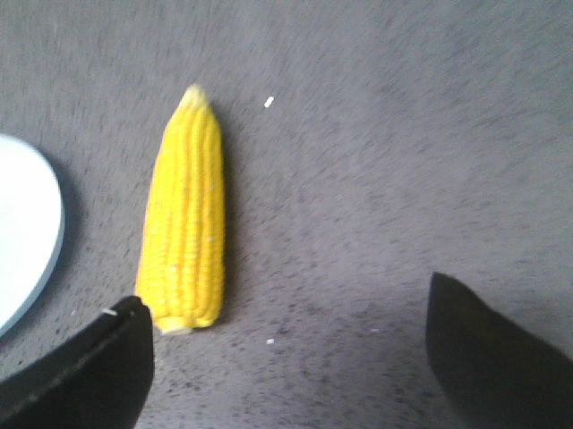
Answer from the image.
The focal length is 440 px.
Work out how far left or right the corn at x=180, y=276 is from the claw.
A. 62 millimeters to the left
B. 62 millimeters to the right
A.
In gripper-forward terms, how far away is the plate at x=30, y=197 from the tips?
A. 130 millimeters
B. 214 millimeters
B.
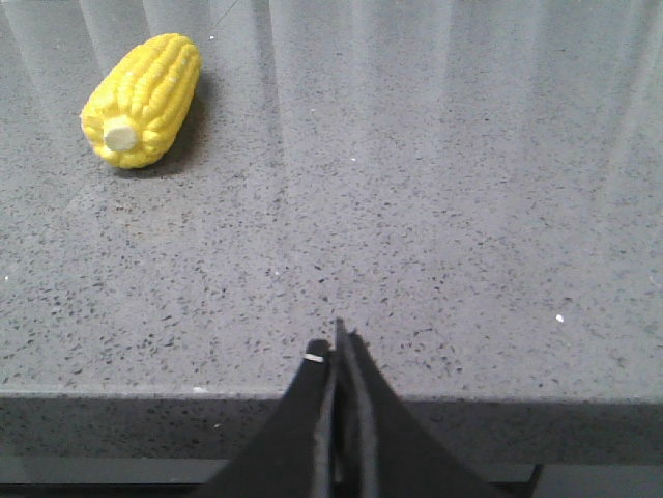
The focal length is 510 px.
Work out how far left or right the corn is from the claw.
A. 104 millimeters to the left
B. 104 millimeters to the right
A.
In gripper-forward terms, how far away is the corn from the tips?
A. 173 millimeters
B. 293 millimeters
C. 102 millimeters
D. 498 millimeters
A.
